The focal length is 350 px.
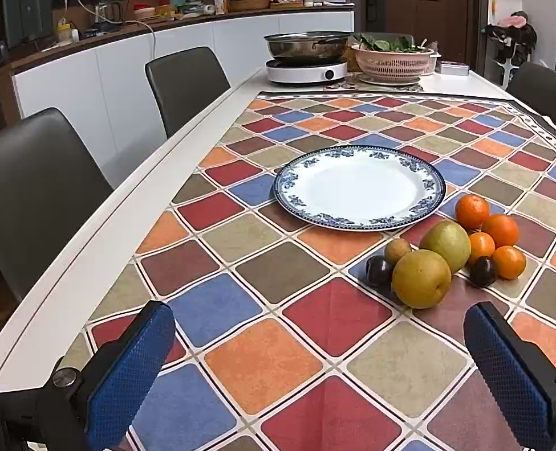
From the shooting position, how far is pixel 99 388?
6.8 centimetres

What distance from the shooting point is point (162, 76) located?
37.70 inches

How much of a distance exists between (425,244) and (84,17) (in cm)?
179.8

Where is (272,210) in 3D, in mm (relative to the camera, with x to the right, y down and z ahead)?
(-6, -18, 427)

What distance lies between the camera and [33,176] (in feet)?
2.286

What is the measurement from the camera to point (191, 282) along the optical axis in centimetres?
33.3

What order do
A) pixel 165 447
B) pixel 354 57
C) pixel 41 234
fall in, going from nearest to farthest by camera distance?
pixel 165 447 < pixel 41 234 < pixel 354 57

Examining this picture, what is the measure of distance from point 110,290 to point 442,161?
487 mm

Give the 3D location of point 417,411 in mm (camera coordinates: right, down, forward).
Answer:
(90, 128, 200)

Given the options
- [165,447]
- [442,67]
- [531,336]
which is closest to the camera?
[165,447]

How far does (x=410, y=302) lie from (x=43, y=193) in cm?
83.1

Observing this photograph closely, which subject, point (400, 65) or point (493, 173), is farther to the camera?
point (400, 65)

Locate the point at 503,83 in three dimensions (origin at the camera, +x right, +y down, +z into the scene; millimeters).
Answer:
(1489, -948, 1849)

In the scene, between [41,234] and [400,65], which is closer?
[41,234]

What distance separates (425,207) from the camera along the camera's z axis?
37.6cm

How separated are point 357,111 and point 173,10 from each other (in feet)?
6.224

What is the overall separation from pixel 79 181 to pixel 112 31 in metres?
1.004

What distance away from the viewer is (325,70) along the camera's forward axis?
0.910 m

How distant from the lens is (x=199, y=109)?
1.069m

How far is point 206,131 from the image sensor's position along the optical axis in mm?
695

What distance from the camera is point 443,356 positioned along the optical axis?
232mm

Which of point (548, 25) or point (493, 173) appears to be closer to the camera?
point (493, 173)
